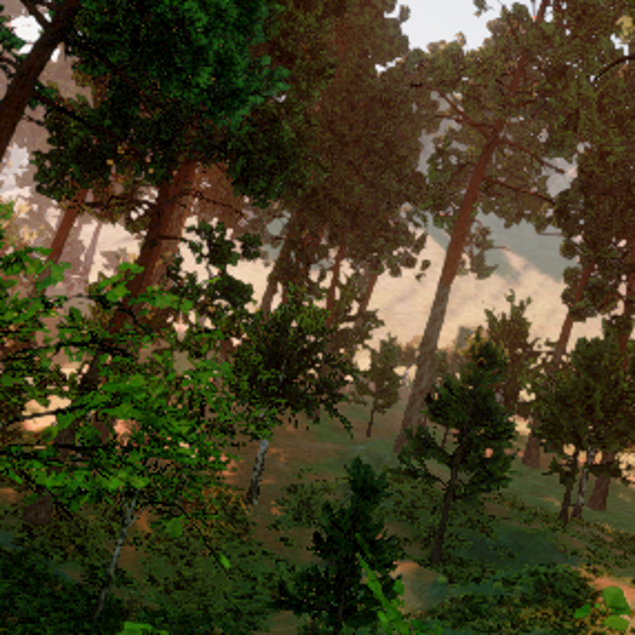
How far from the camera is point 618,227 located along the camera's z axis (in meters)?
43.2

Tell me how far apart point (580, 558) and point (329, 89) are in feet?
121

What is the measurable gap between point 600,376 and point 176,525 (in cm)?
2949

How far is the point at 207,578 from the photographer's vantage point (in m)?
26.8

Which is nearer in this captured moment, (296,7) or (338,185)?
(296,7)

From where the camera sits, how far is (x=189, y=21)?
13919mm

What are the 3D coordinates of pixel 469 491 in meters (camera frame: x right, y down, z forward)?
(5.65, 6.27, 25.43)

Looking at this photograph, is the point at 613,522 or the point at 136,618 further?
the point at 613,522

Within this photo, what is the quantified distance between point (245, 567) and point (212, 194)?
41.7 meters

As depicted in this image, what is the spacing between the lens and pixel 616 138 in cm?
4011

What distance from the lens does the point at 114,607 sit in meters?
19.3

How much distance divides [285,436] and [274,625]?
21.8 metres

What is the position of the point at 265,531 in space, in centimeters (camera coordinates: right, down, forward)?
(-186, 865, 2984)

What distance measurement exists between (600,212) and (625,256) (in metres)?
4.35

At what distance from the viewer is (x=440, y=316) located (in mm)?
42464

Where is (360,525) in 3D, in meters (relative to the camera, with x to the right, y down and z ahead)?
(0.77, 3.28, 11.44)

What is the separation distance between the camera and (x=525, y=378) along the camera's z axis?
165 feet

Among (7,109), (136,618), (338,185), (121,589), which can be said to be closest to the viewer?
(7,109)

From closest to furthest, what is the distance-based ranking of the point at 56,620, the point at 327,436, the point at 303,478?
1. the point at 56,620
2. the point at 303,478
3. the point at 327,436

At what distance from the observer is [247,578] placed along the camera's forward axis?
86.9 ft

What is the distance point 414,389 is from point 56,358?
1212 inches

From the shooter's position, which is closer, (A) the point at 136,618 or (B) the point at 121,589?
(A) the point at 136,618

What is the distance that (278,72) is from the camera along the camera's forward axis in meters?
16.9
